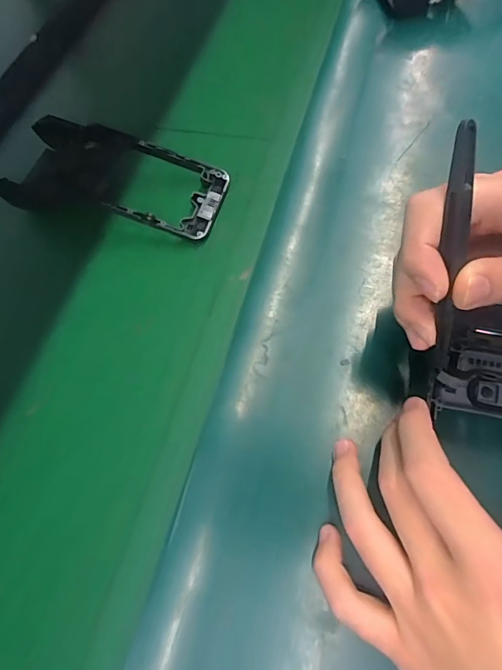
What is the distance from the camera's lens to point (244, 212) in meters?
0.338

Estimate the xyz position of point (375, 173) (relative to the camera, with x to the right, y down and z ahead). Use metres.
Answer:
(0.100, -0.131, 0.337)

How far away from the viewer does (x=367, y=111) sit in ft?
1.176

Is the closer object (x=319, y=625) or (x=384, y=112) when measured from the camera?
(x=319, y=625)

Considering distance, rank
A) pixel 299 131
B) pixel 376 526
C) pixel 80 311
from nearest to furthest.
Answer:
pixel 376 526 < pixel 80 311 < pixel 299 131

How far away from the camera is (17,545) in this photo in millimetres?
283

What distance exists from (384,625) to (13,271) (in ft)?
1.255

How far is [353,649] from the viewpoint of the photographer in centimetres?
21.7

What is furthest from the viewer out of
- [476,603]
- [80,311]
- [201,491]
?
[80,311]

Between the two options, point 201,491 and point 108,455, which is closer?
point 201,491

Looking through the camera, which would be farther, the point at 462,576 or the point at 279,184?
the point at 279,184

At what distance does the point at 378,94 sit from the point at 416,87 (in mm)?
37

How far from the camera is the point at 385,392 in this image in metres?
0.271

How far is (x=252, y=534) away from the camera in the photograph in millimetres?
245

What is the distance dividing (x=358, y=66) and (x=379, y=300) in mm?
247

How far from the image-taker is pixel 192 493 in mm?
258

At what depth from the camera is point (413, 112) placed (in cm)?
35.8

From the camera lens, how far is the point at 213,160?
369mm

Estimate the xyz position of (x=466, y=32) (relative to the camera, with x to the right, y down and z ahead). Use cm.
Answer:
(21.7, -30.5, 41.1)

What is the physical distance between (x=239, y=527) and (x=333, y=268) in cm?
17.5

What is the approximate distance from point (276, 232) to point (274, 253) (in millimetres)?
20

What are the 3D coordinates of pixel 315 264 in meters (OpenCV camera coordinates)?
(0.047, -0.052, 0.306)

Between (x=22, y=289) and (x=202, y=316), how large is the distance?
18.5cm
